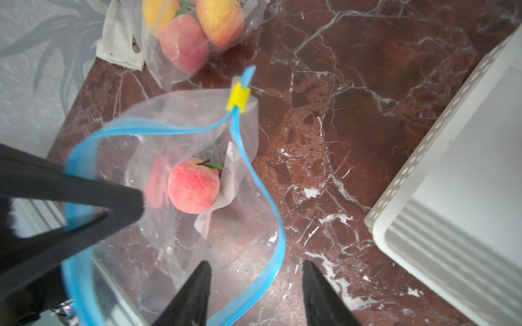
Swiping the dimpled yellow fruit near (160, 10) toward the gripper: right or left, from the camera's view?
right
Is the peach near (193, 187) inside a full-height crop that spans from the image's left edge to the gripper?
yes
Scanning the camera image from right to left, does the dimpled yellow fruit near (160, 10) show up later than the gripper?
yes
